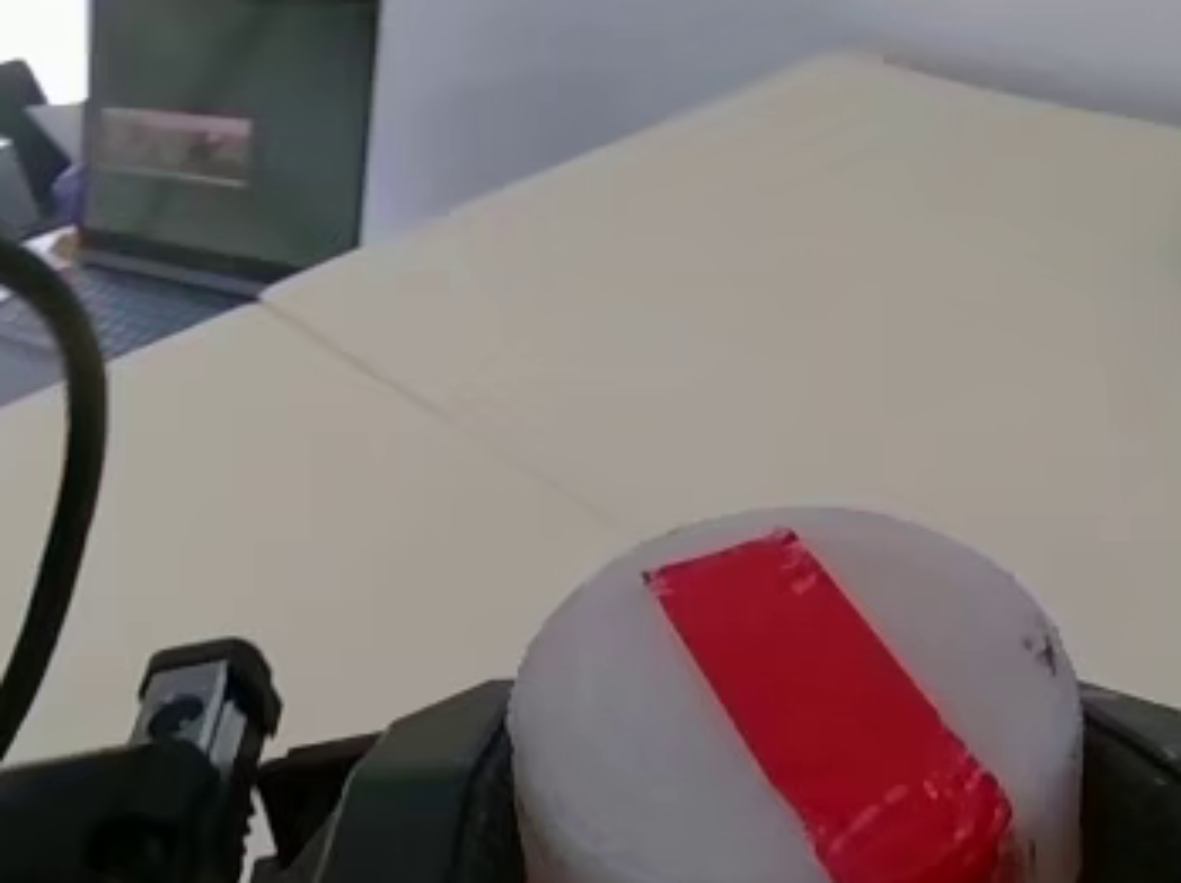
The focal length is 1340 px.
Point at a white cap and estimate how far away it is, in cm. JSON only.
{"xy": [796, 793], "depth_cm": 7.8}
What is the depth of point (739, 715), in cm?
8.3
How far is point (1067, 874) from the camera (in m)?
0.08
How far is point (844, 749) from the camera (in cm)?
8.0
